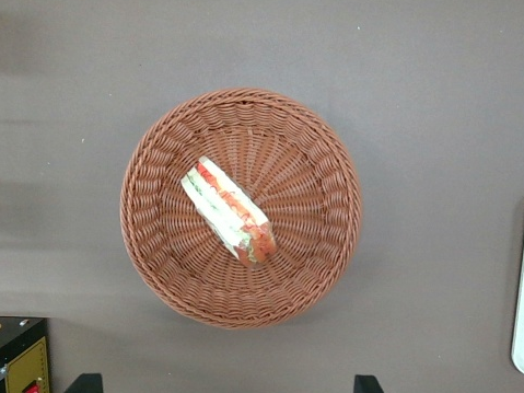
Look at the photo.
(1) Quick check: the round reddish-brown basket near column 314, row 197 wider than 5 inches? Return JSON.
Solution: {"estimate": true}
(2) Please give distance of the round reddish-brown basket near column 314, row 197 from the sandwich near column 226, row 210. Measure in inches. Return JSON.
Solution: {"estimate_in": 5.5}
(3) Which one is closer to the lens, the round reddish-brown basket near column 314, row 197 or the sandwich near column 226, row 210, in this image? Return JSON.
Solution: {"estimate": "sandwich"}
